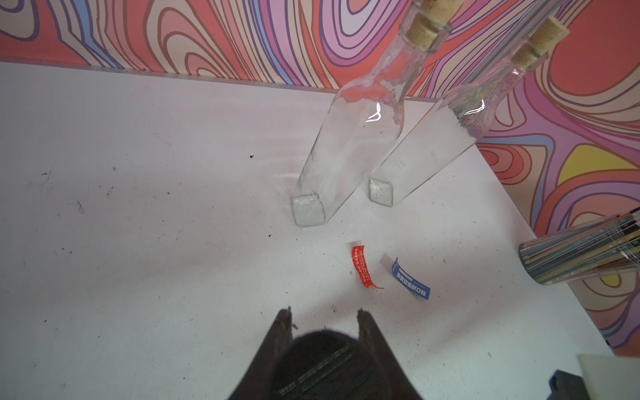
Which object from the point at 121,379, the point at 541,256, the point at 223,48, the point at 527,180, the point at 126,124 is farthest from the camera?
the point at 527,180

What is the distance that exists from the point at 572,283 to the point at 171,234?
32.48 inches

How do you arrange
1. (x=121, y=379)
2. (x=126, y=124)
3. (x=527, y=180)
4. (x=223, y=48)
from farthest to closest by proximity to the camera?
(x=527, y=180)
(x=223, y=48)
(x=126, y=124)
(x=121, y=379)

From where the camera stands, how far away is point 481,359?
13.05 inches

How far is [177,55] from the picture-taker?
37.8cm

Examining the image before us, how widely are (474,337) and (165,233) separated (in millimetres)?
457

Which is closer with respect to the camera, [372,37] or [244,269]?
[244,269]

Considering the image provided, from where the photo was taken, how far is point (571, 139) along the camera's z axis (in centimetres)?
51.4

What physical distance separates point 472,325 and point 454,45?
590 mm

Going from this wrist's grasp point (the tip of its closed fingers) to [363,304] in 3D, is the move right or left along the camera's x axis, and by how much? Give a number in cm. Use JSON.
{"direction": "right", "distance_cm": 5.8}

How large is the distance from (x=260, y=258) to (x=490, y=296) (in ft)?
1.311

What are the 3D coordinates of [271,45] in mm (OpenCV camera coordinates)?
(-93, -263, 416)

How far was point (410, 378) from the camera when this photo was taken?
0.285 meters

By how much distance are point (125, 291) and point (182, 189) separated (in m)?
0.121

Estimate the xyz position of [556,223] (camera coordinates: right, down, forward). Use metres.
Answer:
(0.579, 0.064, 0.551)

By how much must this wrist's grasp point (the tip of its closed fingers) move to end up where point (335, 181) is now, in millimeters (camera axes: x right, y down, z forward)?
(16, -66, 159)

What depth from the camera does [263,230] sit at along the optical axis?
0.309m

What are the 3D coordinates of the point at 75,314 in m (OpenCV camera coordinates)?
(-0.231, 0.104, 0.210)

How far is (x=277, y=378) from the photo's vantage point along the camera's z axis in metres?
0.072

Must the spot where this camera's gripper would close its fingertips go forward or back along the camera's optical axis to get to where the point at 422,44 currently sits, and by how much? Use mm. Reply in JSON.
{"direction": "forward", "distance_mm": 44}

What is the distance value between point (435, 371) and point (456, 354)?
4.6 centimetres

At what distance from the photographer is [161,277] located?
0.806 feet

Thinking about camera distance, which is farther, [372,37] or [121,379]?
[372,37]

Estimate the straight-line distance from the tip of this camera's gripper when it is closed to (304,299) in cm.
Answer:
20.5

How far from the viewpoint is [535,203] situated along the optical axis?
58.2cm

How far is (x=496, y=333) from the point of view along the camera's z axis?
36.0 centimetres

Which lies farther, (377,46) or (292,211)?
(377,46)
